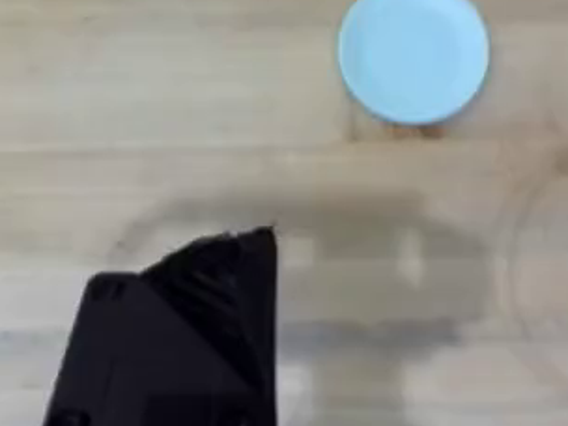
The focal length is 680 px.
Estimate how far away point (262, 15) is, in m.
0.532
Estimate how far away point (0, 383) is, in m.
0.515
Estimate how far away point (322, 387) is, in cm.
51.2
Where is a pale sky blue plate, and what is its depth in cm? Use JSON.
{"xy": [413, 51], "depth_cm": 52.4}
